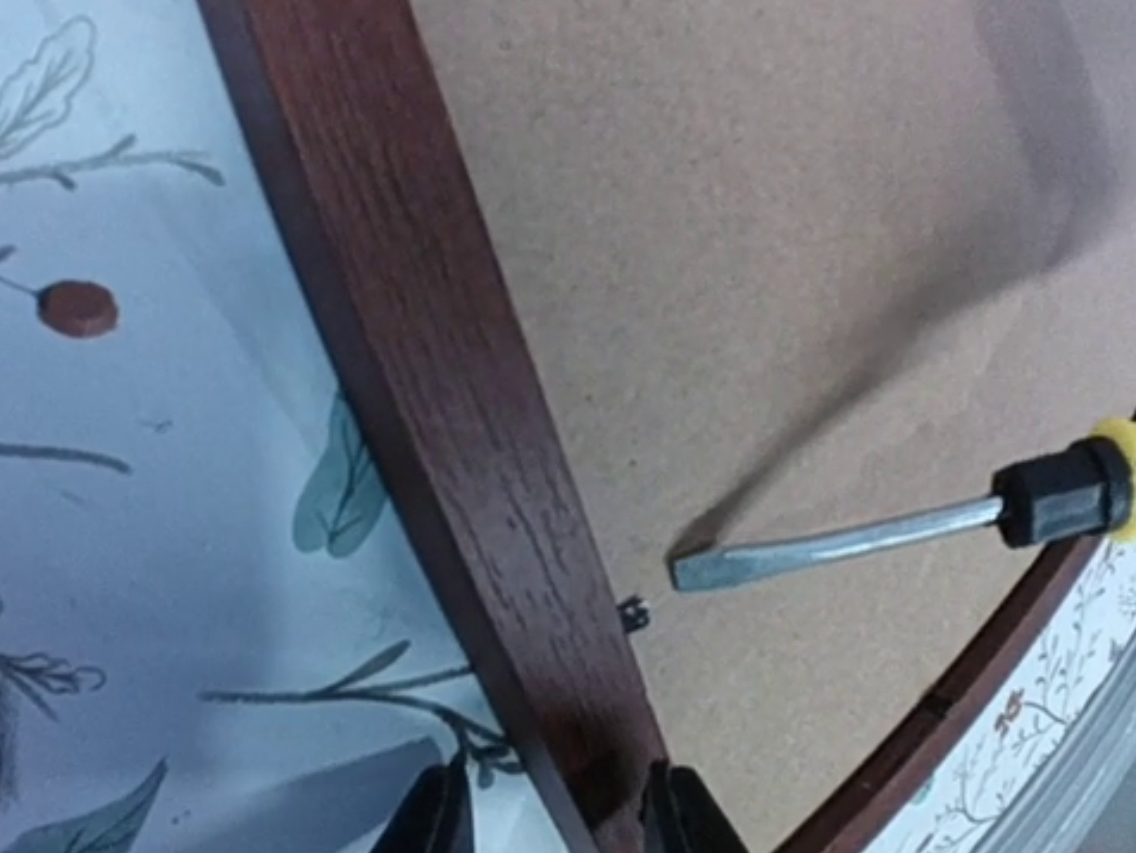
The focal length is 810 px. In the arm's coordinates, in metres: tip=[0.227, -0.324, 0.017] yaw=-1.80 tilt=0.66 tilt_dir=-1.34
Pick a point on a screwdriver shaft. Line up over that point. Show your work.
Screwdriver shaft: at (741, 565)
Where the gripper would land: (543, 786)
Offset right in the picture ≈ 0.031 m
Offset up in the picture ≈ 0.025 m
Picture right, in the arm's axes = (cos(yaw), sin(yaw)) = (cos(-1.80), sin(-1.80)) = (-0.227, -0.974)
Picture up, in the arm's axes = (-sin(yaw), cos(yaw)) = (0.974, -0.227)
Move = offset right × picture right + offset up × picture up = 0.031 × (-0.227, -0.974) + 0.025 × (0.974, -0.227) = (0.017, -0.036) m
Goal = tip + move = (0.227, -0.324) + (0.017, -0.036) = (0.244, -0.360) m
Distance to move = √(0.017² + (-0.036)²) = 0.040 m
Lined up already (within 0.02 m)? 0.040 ≥ 0.02, so no
